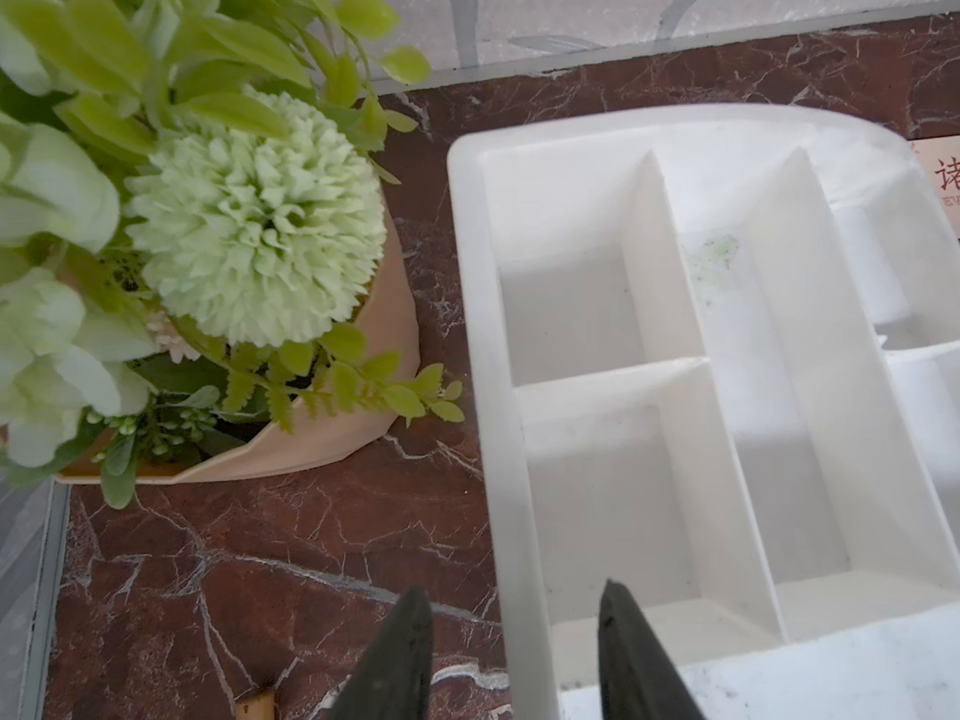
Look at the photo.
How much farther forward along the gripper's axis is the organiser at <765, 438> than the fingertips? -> Looks like 7.3 centimeters.
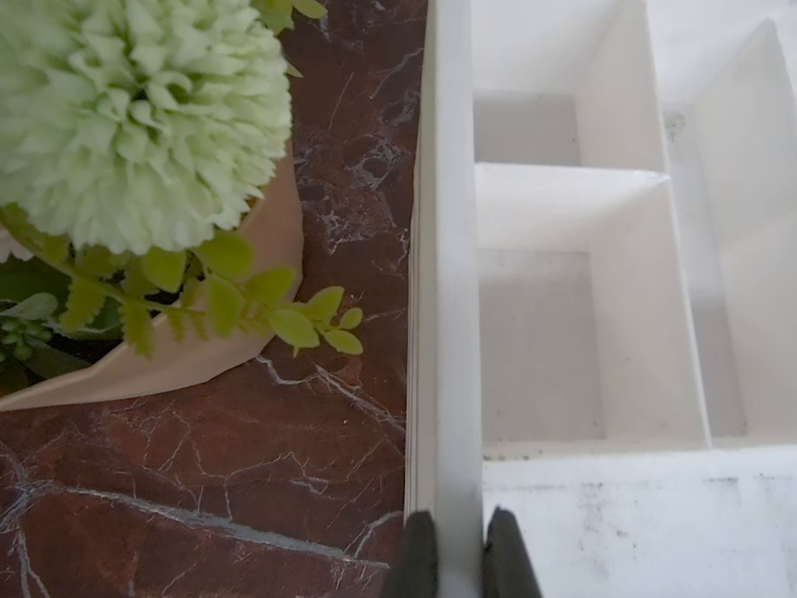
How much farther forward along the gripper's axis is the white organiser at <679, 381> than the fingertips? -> Looks like 3.8 centimeters.
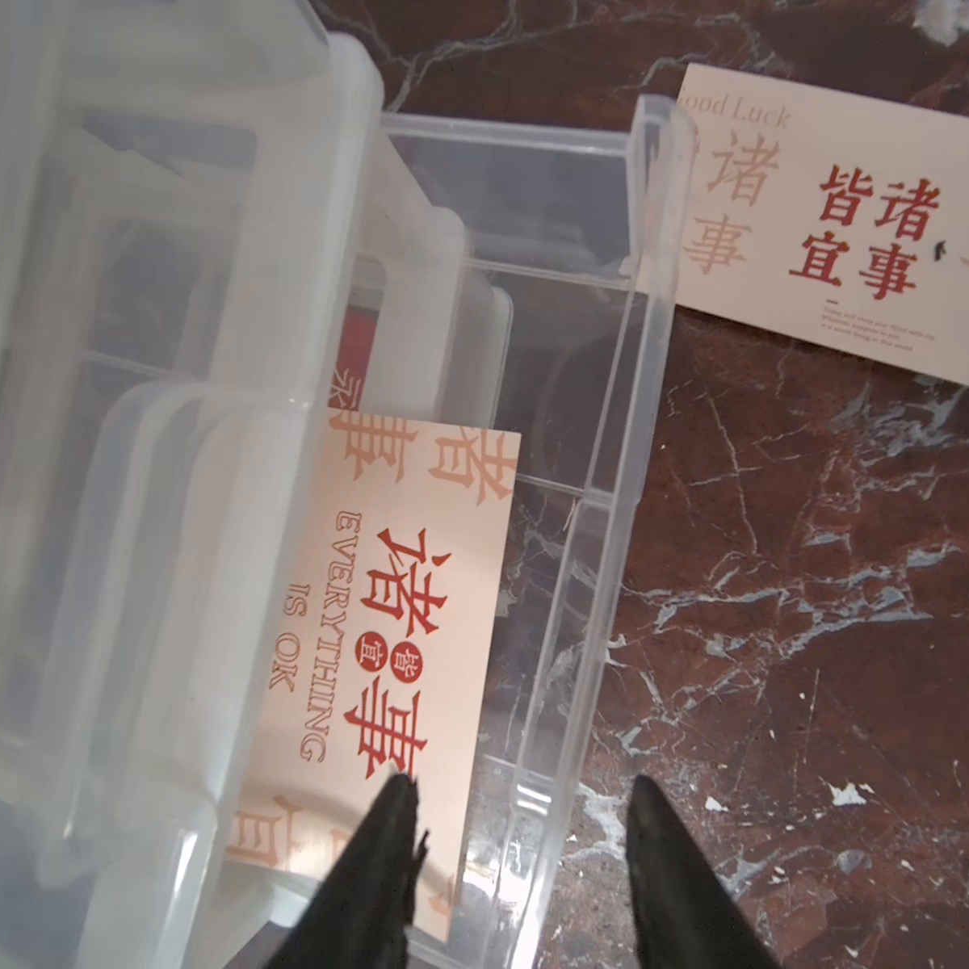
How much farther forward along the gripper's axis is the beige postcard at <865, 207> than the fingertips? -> Looks like 18.4 centimeters.
